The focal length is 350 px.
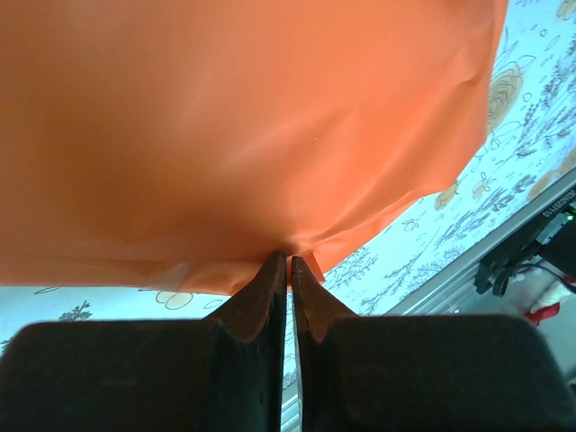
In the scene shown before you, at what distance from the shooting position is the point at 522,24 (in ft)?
0.498

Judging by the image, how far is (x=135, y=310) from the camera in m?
0.133

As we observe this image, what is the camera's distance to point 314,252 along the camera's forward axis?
159 millimetres

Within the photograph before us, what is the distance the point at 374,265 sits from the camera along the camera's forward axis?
218 mm

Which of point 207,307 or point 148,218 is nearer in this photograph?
point 148,218

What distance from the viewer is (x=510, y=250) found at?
33.1cm

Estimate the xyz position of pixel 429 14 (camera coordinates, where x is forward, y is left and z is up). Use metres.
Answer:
(0.119, -0.049, 0.069)

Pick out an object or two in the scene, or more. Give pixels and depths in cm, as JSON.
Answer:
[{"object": "orange paper", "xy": [243, 117], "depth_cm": 10.8}]

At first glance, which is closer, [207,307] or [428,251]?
[207,307]

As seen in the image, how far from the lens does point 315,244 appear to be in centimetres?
15.5

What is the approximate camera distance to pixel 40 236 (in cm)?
9.6

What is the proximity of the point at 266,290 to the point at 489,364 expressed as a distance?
7.5 cm

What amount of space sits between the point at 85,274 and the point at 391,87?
0.407 ft

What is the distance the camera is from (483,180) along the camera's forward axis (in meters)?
0.228

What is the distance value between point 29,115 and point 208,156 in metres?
0.046

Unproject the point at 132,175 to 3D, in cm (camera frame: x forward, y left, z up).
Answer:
(10.1, 4.4, 1.2)

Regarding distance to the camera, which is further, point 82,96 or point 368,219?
point 368,219
